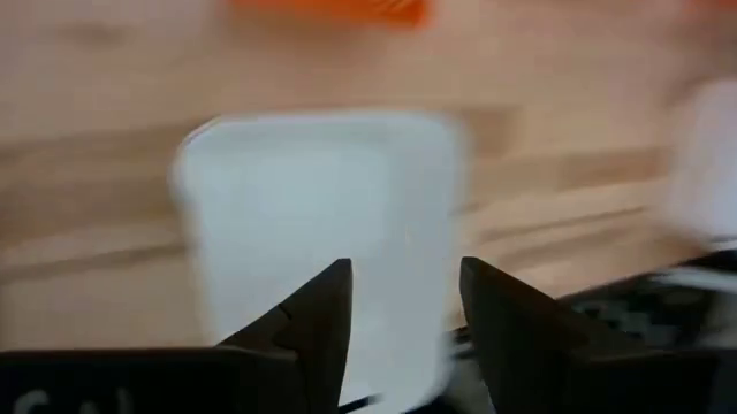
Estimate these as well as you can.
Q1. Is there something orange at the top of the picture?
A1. Yes, there is.

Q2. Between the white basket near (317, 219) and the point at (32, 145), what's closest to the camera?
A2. Closer: the point at (32, 145)

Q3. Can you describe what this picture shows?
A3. A blurry view past two dark gripper fingers shows a pale, tray-like object with rounded corners on a wood-grain surface, with something orange at the top edge and another whitish object at the right.

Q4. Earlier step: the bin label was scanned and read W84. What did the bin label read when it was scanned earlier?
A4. It read W84.

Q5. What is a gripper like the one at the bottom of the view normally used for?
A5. It is used to grasp and hold objects so they can be moved.

